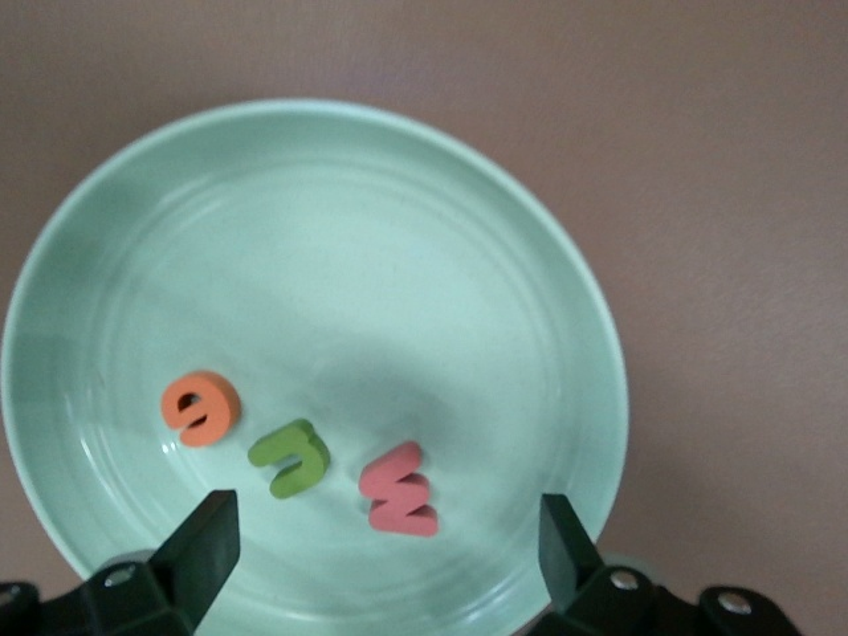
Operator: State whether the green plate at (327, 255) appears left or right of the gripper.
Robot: Left.
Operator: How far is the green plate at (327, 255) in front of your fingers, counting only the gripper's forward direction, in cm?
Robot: 1.7 cm.
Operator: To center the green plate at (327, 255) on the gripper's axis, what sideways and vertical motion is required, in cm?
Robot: Left by 2.2 cm, up by 8.0 cm.
